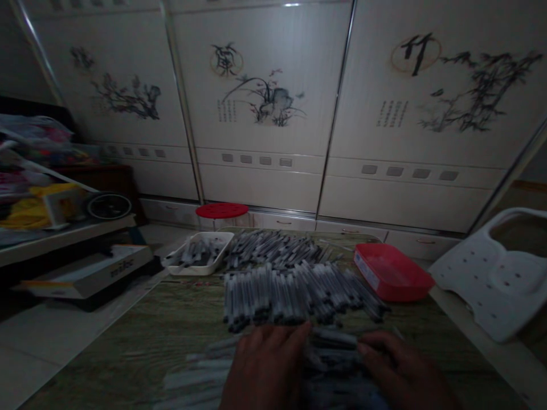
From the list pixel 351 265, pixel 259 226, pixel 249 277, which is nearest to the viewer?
pixel 249 277

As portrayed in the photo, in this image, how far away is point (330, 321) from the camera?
340mm

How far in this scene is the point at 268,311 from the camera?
1.206 ft

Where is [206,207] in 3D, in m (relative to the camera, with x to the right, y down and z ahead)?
(-0.448, 0.024, 1.342)

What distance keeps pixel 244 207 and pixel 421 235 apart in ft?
4.268

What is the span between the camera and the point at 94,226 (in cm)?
116.4

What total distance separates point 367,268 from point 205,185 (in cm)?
152.7

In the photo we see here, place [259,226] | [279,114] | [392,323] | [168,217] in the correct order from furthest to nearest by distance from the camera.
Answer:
1. [168,217]
2. [259,226]
3. [279,114]
4. [392,323]

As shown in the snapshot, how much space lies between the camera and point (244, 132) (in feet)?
4.228

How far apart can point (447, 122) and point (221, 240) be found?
4.230 feet

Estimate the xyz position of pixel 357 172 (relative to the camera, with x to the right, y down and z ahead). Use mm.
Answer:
(535, -274, 1098)

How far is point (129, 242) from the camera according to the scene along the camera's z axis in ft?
4.653

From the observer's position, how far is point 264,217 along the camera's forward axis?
4.891 feet

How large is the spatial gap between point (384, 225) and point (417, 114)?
88.2 centimetres

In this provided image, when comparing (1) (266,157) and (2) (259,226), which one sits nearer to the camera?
(1) (266,157)

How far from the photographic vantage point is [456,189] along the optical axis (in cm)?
95.3

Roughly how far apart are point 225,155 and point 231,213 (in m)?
0.586

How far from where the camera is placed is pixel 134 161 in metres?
1.791

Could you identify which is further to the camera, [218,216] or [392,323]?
[218,216]

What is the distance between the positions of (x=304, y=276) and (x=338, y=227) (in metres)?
0.921

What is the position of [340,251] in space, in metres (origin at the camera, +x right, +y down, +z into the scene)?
(0.241, 0.221, 0.617)

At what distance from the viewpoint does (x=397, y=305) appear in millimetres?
369

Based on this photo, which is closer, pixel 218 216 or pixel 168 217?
pixel 218 216
